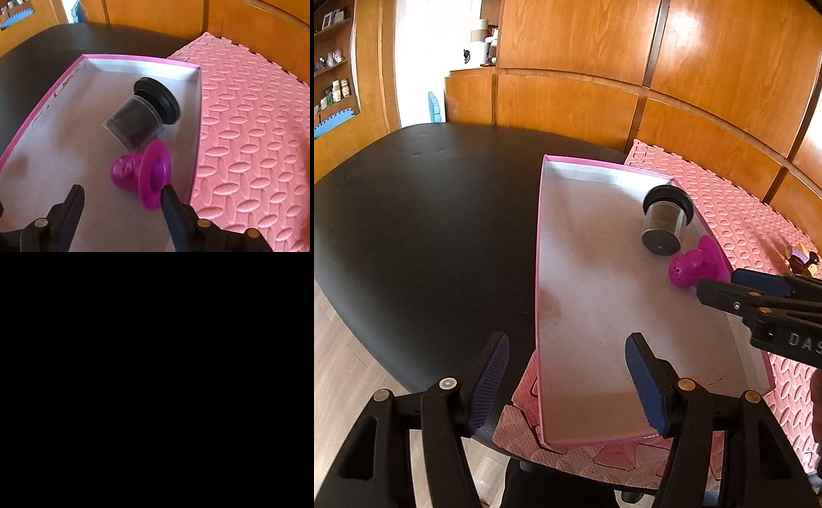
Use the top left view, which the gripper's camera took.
- the dark jar seen at [140, 120] depth (from camera): 6.0 inches
- the pink box seen at [34, 124] depth (from camera): 7.1 inches
- the point at [41, 203] depth (from camera): 5.4 inches
